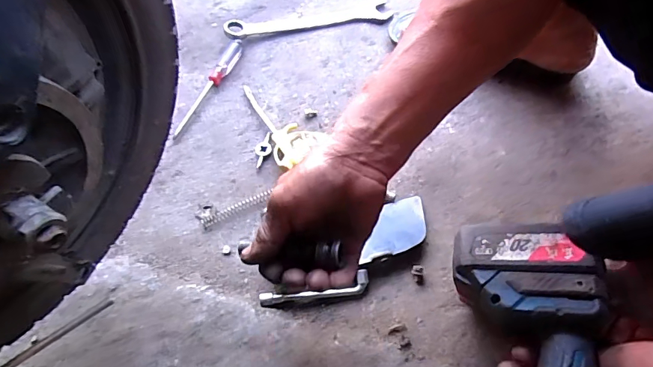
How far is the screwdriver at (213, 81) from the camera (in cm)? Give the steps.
Edges: (237, 38), (175, 139)
Actual size parallel to the image plane ≈ 15.2 cm
Size in the image = sqrt((237 - 175)^2 + (139 - 38)^2) = 119 px
Focal length ≈ 440 px
Depth = focal length * actual size / size in the image = 440 * 15.2 / 119 = 56.2 cm
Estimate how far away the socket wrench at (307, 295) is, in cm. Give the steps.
Edges: (261, 306), (369, 279)
Actual size parallel to the image plane ≈ 10.9 cm
Size in the image = sqrt((369 - 261)^2 + (306 - 279)^2) = 111 px
Depth = focal length * actual size / size in the image = 440 * 10.9 / 111 = 43.2 cm
